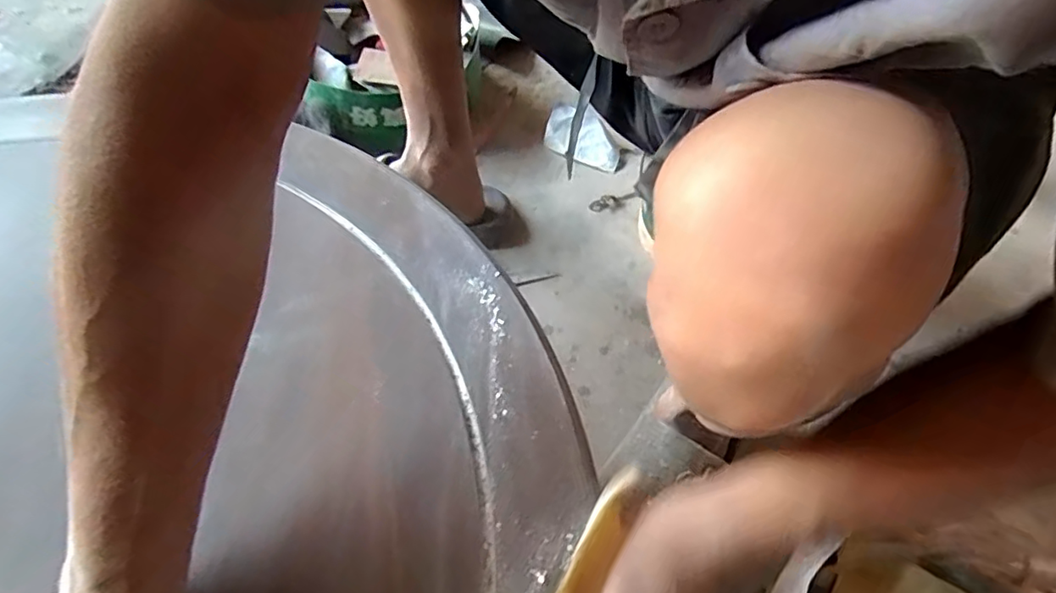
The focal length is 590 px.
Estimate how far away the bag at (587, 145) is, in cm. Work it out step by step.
Opposite edges: (545, 129), (620, 154)
Actual size ≈ 11.3 cm
Size in pixels = √((620 − 545)² + (154 − 129)²) = 79 px
Depth = focal length × actual size ÷ size in pixels = 590 × 11.3 ÷ 79 = 84.4 cm
